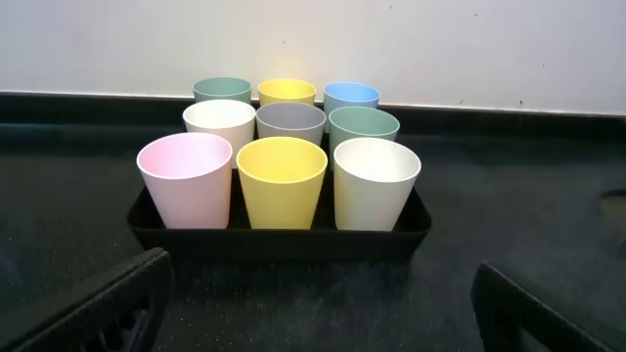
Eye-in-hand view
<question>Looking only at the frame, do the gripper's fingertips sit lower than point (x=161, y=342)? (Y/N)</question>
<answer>N.</answer>
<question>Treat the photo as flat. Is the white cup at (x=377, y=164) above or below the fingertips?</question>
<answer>The white cup at (x=377, y=164) appears above the fingertips in the photo.</answer>
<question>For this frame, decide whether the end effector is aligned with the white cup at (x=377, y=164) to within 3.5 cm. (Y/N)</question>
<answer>N</answer>
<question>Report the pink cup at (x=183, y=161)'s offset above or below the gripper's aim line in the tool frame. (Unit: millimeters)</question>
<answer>Go 43 mm down.</answer>
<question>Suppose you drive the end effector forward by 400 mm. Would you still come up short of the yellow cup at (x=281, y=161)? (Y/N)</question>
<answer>N</answer>
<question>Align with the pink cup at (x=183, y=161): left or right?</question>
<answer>Pretty sure it's left.</answer>
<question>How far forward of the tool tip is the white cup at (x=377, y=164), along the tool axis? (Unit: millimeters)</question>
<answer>Roughly 210 mm ahead of the tips.</answer>
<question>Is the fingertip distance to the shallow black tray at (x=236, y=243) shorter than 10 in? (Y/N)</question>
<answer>Y</answer>
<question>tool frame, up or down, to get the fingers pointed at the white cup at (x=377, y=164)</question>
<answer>The gripper should go down.</answer>
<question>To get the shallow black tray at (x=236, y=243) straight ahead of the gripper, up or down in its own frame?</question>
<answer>You'd move down.</answer>
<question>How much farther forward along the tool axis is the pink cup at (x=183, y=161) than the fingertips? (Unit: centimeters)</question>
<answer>Approx. 18.8 cm.</answer>
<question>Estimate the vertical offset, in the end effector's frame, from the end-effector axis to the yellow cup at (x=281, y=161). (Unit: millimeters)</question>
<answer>It's 45 mm down.</answer>
